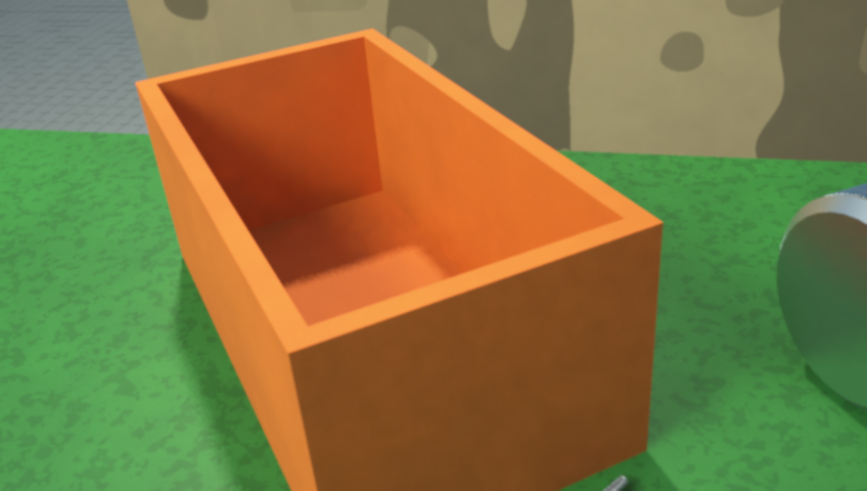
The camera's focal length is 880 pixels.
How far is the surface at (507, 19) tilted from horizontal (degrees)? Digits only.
90
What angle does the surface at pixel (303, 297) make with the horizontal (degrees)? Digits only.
0
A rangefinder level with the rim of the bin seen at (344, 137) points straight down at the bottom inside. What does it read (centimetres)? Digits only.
7.0
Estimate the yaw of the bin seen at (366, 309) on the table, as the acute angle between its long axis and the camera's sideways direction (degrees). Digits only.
64
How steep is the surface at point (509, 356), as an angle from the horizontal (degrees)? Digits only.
90
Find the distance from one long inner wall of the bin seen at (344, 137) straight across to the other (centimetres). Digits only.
8.3
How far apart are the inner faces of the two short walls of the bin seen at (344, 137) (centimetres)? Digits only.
17.2
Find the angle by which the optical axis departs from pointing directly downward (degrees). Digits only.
58
